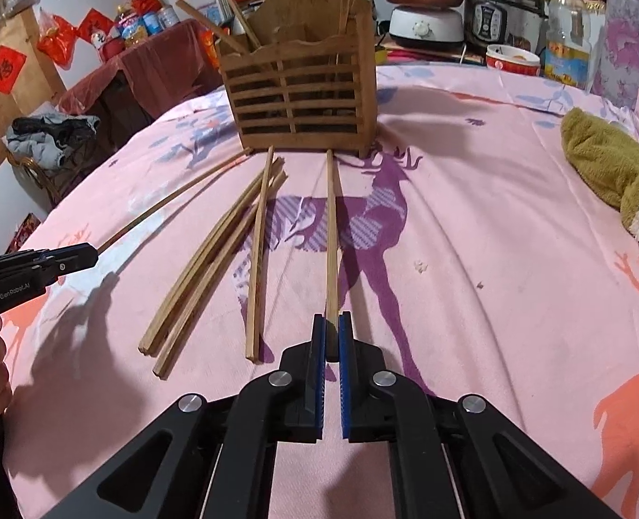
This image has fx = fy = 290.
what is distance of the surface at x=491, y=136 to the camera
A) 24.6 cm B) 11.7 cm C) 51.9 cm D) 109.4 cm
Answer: A
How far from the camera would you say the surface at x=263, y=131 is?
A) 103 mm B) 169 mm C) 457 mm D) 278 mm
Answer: D
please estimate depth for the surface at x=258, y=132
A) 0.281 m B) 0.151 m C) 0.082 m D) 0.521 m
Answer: A
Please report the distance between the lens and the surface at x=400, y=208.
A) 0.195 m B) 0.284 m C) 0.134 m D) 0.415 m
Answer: A
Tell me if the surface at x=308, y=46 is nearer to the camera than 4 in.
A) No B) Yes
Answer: A
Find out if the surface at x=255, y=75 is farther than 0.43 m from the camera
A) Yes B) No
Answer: B
